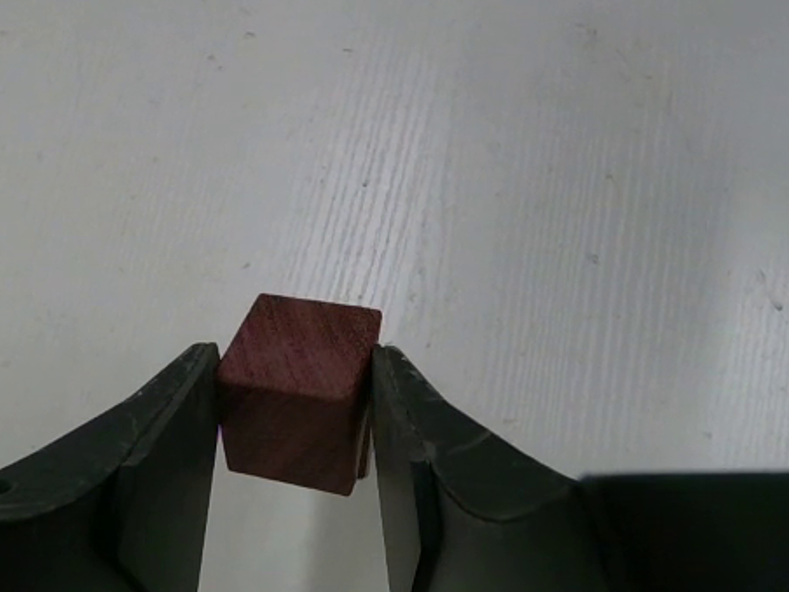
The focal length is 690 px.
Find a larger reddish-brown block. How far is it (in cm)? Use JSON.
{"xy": [292, 374], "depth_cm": 13.7}
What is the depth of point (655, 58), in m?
0.262
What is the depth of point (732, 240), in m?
0.243
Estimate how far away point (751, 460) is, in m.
0.227
